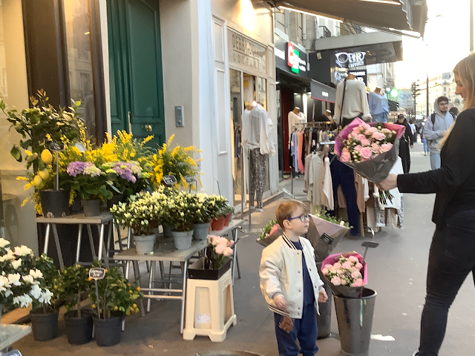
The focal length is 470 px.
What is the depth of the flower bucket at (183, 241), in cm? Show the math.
Edges: (171, 232), (193, 232)
Real size ≈ 15.9 cm
Size in pixels = 193 − 171 = 22 px
Distance from the camera = focal length × real size / size in pixels = 470 × 15.9 / 22 = 339.7 cm
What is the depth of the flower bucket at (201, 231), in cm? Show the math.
Edges: (201, 223), (201, 240)
Real size ≈ 14.1 cm
Size in pixels = 240 − 223 = 17 px
Distance from the camera = focal length × real size / size in pixels = 470 × 14.1 / 17 = 389.8 cm
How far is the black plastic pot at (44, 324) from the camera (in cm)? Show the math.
Edges: (41, 307), (41, 341)
Real size ≈ 24.5 cm
Size in pixels = 341 − 307 = 34 px
Distance from the camera = focal length × real size / size in pixels = 470 × 24.5 / 34 = 338.7 cm
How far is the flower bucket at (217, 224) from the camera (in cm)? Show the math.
Edges: (219, 216), (219, 230)
Real size ≈ 12.9 cm
Size in pixels = 230 − 216 = 14 px
Distance from the camera = focal length × real size / size in pixels = 470 × 12.9 / 14 = 433.1 cm
